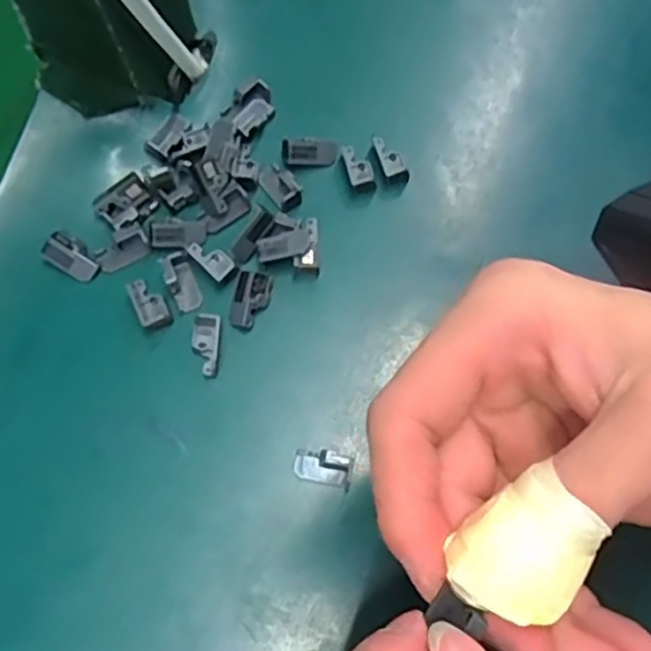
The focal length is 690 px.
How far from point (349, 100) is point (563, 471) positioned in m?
0.21

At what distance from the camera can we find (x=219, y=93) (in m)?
0.30

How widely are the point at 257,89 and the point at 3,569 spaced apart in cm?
21.3

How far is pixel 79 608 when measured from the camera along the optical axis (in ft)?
0.77

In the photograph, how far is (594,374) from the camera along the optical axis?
0.17 meters

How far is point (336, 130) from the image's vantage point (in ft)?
0.98

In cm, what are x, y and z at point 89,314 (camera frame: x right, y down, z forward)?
(-9.2, -0.4, 27.0)

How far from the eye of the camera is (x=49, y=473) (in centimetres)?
24.9

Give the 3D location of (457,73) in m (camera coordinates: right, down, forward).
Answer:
(0.060, -0.114, 0.313)

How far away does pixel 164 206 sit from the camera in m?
0.28

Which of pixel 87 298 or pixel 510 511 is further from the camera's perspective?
pixel 87 298

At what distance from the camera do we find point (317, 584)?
23.5 cm

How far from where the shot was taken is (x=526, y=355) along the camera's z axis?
17.0 centimetres

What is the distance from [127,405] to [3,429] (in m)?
0.05

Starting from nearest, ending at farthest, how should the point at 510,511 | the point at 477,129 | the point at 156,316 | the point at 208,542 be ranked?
1. the point at 510,511
2. the point at 208,542
3. the point at 156,316
4. the point at 477,129

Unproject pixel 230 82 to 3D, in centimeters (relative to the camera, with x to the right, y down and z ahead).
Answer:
(-4.2, -10.6, 30.4)

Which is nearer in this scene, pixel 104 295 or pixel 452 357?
pixel 452 357

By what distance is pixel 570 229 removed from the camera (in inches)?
11.22

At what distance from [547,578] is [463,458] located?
3.7cm

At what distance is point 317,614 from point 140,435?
0.09 m

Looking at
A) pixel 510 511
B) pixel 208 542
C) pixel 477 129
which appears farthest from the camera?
pixel 477 129

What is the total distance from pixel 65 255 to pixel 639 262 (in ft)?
0.69

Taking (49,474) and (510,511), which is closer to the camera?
(510,511)
